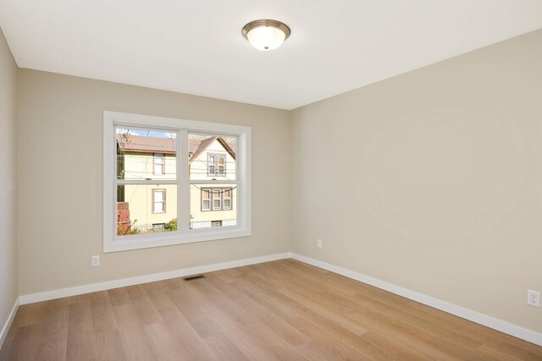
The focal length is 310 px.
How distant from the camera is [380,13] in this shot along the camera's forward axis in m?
2.15

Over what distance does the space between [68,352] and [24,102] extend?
2.47 m

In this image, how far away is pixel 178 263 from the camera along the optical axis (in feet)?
13.3

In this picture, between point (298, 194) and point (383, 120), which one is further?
point (298, 194)

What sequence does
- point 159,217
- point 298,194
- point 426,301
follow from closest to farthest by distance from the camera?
point 426,301
point 159,217
point 298,194

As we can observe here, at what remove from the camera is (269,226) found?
4.86 meters

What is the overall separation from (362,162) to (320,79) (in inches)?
44.9

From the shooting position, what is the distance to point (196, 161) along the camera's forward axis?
14.4 ft

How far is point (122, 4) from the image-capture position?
2047 mm

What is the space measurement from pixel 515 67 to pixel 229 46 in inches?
93.4

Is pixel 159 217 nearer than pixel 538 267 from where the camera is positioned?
No

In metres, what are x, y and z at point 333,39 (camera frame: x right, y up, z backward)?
(0.51, 1.16, -2.53)

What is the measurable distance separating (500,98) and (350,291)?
2.39 meters

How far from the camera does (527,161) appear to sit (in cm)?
244

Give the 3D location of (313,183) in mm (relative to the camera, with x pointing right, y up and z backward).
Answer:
(640, -38, -4598)

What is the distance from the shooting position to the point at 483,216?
2707mm

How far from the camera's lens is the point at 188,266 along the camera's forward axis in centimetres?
411

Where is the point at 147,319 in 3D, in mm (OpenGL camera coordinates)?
(-1120, -1271, -2795)

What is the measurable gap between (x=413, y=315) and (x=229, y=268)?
8.11 feet

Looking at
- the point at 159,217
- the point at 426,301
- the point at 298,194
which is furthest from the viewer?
the point at 298,194

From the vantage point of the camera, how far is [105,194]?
11.6 feet

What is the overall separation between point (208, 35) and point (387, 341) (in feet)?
9.26

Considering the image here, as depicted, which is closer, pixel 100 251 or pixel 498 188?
pixel 498 188
